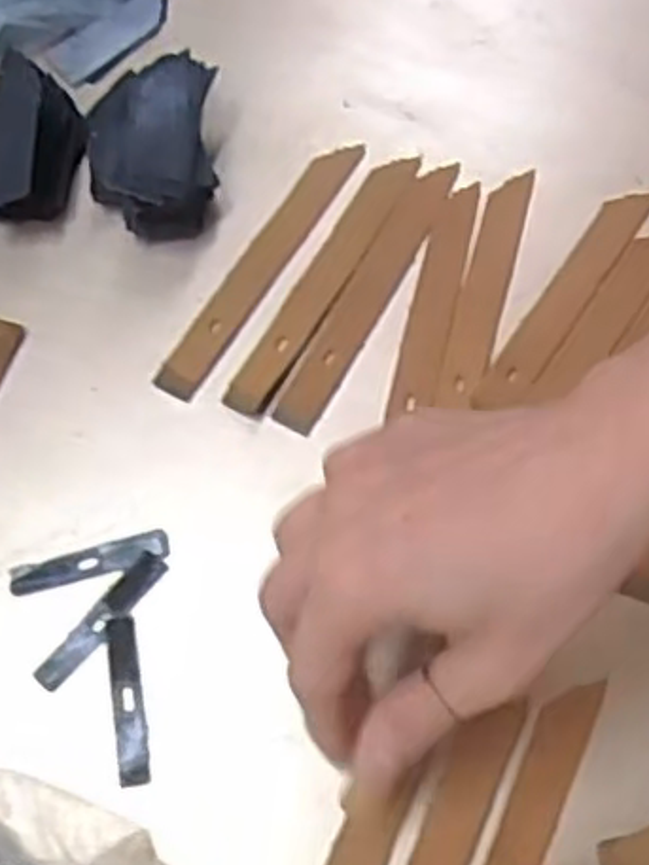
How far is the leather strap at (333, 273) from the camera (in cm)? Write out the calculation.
Edges: (397, 161), (237, 413)
Actual size ≈ 11.5 cm
Apparent size = sqrt((397 - 237)^2 + (413 - 161)^2) = 299 px
Focal length ≈ 1100 px
Depth = focal length * actual size / apparent size = 1100 * 11.5 / 299 = 42.3 cm
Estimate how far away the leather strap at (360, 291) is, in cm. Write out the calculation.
Edges: (446, 167), (287, 427)
Actual size ≈ 11.8 cm
Apparent size = sqrt((446 - 287)^2 + (427 - 167)^2) = 305 px
Depth = focal length * actual size / apparent size = 1100 * 11.8 / 305 = 42.6 cm
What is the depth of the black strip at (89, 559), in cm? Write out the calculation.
Edges: (8, 586), (169, 543)
Actual size ≈ 5.7 cm
Apparent size = sqrt((169 - 8)^2 + (586 - 543)^2) = 167 px
Depth = focal length * actual size / apparent size = 1100 * 5.7 / 167 = 37.5 cm
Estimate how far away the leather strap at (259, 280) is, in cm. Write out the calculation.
Edges: (343, 148), (168, 395)
Actual size ≈ 11.8 cm
Apparent size = sqrt((343 - 168)^2 + (395 - 148)^2) = 303 px
Depth = focal length * actual size / apparent size = 1100 * 11.8 / 303 = 42.8 cm
